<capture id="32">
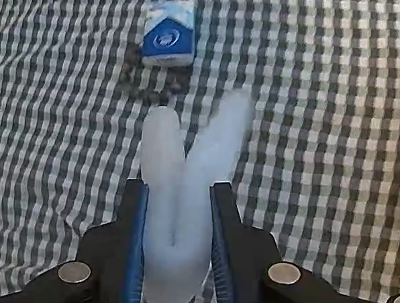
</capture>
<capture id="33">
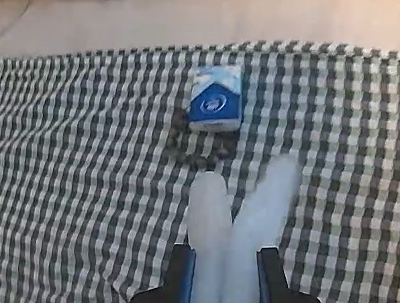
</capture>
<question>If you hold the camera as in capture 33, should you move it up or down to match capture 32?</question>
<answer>down</answer>
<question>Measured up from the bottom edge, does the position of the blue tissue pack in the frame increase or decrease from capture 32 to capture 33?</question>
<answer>decrease</answer>
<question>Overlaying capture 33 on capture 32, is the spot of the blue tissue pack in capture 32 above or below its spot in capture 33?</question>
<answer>above</answer>
